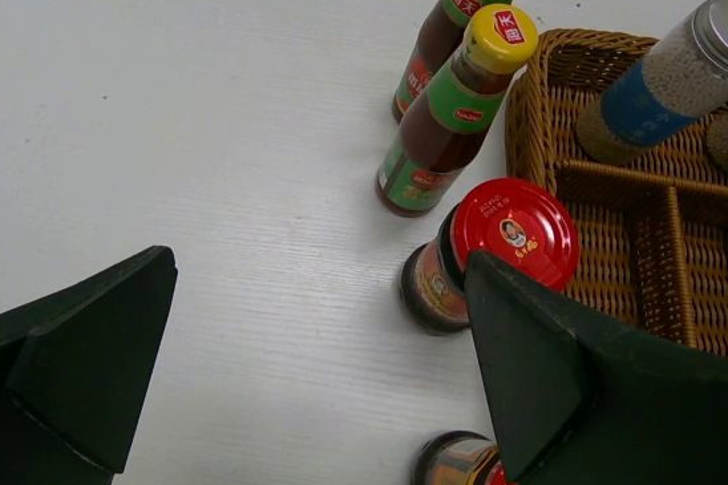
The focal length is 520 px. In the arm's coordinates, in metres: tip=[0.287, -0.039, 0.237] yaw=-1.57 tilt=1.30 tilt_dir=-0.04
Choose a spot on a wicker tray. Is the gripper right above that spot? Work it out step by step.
Wicker tray: at (532, 130)
Where the gripper would land: (278, 358)
Offset right in the picture ≈ 0.173 m
Offset up in the picture ≈ 0.155 m
Picture right, in the arm's axes = (cos(yaw), sin(yaw)) = (cos(-1.57), sin(-1.57)) = (0.001, -1.000)
Picture up, in the arm's axes = (-sin(yaw), cos(yaw)) = (1.000, 0.001)
Move = offset right × picture right + offset up × picture up = 0.173 × (0.001, -1.000) + 0.155 × (1.000, 0.001) = (0.155, -0.173) m
Target = tip + move = (0.287, -0.039) + (0.155, -0.173) = (0.442, -0.212) m
Distance to move = √(0.155² + (-0.173)²) = 0.232 m
Lined up (within 0.02 m)? 0.232 ≥ 0.02, so no
